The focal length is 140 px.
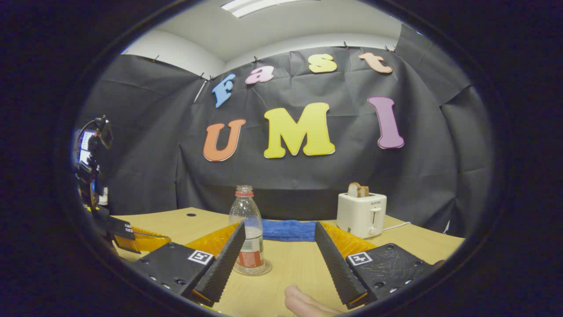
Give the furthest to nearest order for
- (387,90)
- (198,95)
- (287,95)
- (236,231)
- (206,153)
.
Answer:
(198,95), (206,153), (287,95), (387,90), (236,231)

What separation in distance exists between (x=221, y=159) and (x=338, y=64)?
109.3cm

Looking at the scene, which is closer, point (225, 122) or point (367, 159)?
point (367, 159)

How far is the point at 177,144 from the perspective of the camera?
102.4cm

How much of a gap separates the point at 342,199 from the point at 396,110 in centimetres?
55.7

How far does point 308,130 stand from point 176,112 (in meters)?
1.28

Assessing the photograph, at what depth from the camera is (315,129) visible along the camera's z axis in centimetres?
67.9

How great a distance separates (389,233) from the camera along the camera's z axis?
12.84 inches

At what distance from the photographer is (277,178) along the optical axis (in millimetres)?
707

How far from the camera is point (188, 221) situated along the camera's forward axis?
49.9cm

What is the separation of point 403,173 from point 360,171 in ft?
0.74

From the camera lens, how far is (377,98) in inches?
20.46

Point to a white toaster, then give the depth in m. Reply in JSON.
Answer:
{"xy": [361, 214], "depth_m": 0.354}

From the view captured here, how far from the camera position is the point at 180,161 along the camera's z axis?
3.318ft

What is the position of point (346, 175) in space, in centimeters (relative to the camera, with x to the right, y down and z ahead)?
(29.0, 7.1, 59.2)

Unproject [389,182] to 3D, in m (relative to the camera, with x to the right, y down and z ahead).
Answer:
(0.492, 0.110, 0.510)

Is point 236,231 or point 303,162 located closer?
point 236,231

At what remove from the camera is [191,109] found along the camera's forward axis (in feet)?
3.88
